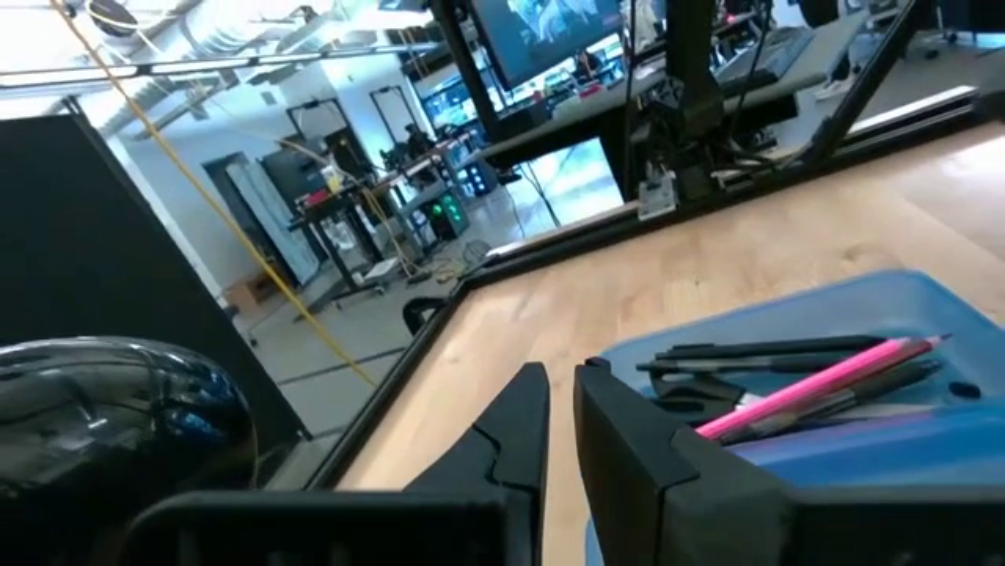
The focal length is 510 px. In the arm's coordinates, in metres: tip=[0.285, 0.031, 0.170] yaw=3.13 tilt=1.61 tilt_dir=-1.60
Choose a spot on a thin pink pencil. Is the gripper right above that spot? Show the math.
Thin pink pencil: pixel (845, 371)
Spot straight below the gripper: below the picture
Offset right in the picture ≈ 0.141 m
Offset up in the picture ≈ 0.174 m
Picture right, in the arm's axes = (cos(yaw), sin(yaw)) = (cos(3.13), sin(3.13)) = (-1.000, 0.012)
Picture up, in the arm's axes = (-sin(yaw), cos(yaw)) = (-0.012, -1.000)
Move = offset right × picture right + offset up × picture up = 0.141 × (-1.000, 0.012) + 0.174 × (-0.012, -1.000) = (-0.143, -0.172) m
Target = tip + move = (0.285, 0.031) + (-0.143, -0.172) = (0.142, -0.141) m
Length of the move = √((-0.143)² + (-0.172)²) = 0.224 m
Lined up (within 0.02 m)? 0.224 ≥ 0.02, so no
